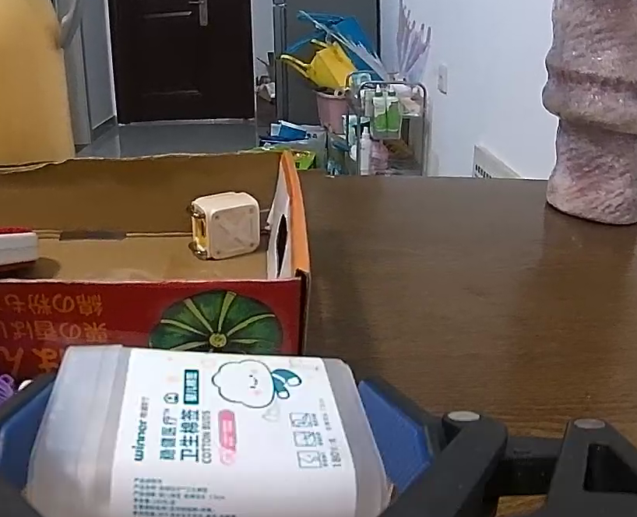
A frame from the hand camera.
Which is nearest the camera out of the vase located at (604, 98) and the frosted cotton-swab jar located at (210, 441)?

The frosted cotton-swab jar

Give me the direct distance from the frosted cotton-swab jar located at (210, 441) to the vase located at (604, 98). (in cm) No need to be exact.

49 centimeters

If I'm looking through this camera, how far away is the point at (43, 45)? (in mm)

478 millimeters

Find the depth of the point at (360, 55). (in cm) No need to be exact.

230 centimeters

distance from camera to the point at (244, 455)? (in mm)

110 millimeters

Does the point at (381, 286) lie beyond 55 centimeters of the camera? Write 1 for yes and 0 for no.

0

